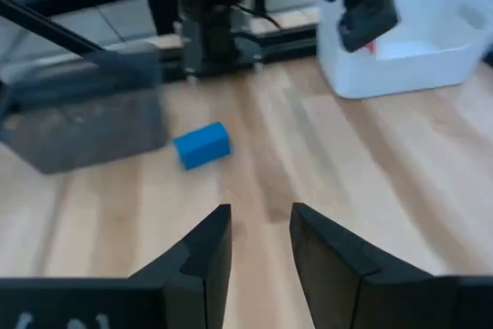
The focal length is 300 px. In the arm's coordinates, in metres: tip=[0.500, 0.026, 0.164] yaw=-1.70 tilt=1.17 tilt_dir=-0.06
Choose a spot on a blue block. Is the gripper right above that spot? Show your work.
Blue block: at (203, 145)
Going straight down, the gripper lands: below the picture
Gap right in the picture ~ -0.066 m
Gap up in the picture ~ 0.192 m
Picture right, in the arm's axes = (cos(yaw), sin(yaw)) = (cos(-1.70), sin(-1.70)) = (-0.129, -0.992)
Picture up, in the arm's axes = (-sin(yaw), cos(yaw)) = (0.992, -0.129)
Move = gap right * picture right + gap up * picture up = -0.066 * (-0.129, -0.992) + 0.192 * (0.992, -0.129) = (0.199, 0.041) m
Goal = tip + move = (0.500, 0.026) + (0.199, 0.041) = (0.699, 0.067) m
Distance to move = sqrt(0.199**2 + 0.041**2) = 0.203 m
Lined up (within 0.02 m)? 0.203 >= 0.02, so no
